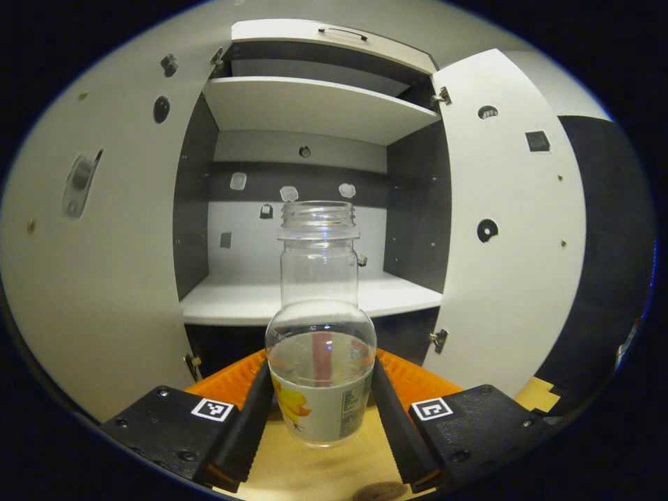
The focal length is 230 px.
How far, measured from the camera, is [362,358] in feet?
0.320

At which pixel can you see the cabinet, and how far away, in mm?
(240, 302), 341 mm

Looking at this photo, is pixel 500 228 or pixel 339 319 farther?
pixel 500 228

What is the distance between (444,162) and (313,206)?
41.8cm

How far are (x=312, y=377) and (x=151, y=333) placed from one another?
0.197 metres

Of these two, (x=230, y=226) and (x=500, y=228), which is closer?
(x=500, y=228)

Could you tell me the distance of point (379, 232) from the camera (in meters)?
0.632

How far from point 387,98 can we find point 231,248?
0.532 m

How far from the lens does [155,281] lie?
188 mm

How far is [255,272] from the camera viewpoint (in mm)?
542

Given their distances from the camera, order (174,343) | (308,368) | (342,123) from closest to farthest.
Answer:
(308,368) → (174,343) → (342,123)

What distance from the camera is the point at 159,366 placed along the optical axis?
15.4cm

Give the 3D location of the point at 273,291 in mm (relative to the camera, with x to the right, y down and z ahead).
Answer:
(-116, 91, 413)

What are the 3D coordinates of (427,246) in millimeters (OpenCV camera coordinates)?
(206, -10, 459)

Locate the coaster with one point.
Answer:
[380, 491]

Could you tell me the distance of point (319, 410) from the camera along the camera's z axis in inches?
3.44

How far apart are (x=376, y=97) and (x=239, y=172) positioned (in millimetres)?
382

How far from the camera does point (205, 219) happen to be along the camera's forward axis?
1.500ft

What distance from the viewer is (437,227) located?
42.7 cm
